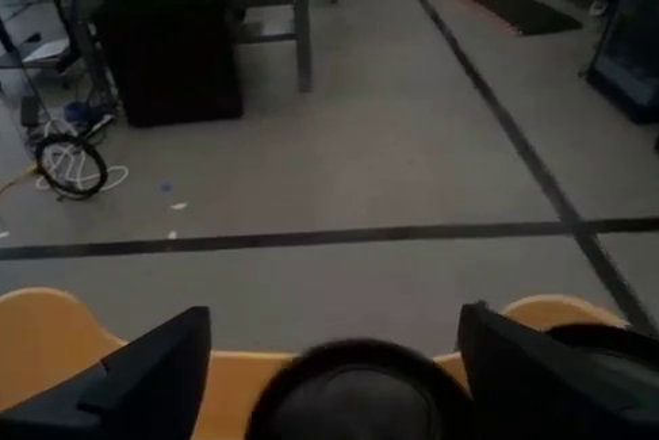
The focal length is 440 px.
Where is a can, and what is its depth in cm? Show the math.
Pixel: (343, 420)
Endpoints: (252, 412), (471, 412)
Size in the image = 471 − 252 = 219 px
Actual size ≈ 5.0 cm
Depth = focal length × actual size / size in the image = 440 × 5.0 / 219 = 10.0 cm
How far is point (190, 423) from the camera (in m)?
0.09
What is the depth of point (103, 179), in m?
1.88
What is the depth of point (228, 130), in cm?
223.3
